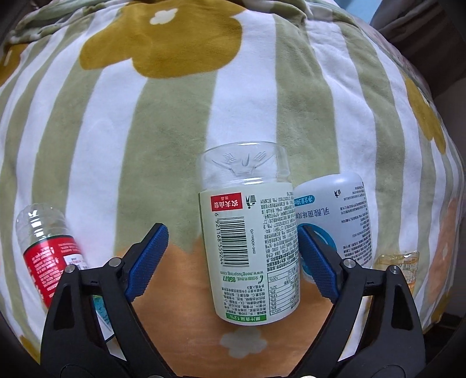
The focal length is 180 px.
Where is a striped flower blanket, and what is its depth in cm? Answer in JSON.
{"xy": [175, 116], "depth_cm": 14.4}
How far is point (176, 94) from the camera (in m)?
0.15
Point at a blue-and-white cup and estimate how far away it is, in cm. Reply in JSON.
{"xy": [331, 224], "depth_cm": 9.3}
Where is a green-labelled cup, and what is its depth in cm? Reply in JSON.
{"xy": [247, 233], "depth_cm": 8.4}
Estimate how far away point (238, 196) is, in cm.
8.6
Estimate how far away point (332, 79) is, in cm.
17.9
